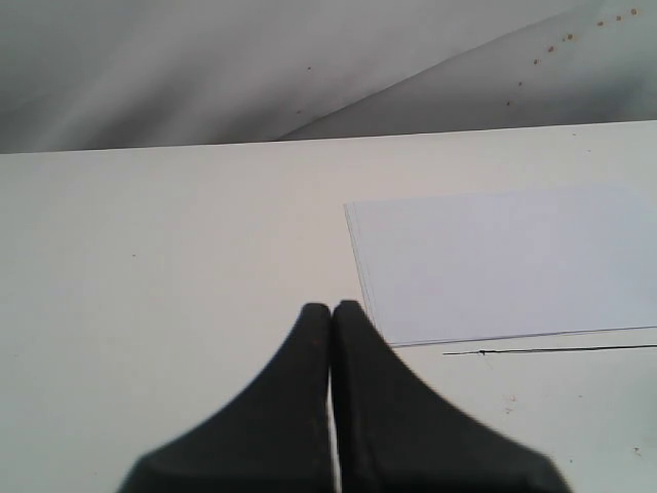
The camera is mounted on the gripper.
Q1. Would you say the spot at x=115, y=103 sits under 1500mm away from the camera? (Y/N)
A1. Y.

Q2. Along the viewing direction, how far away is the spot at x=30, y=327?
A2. 399mm.

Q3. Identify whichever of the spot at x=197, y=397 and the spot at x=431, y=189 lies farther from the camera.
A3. The spot at x=431, y=189.

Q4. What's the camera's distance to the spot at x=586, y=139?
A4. 656mm.

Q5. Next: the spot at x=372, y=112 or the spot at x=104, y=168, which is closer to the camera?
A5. The spot at x=104, y=168.

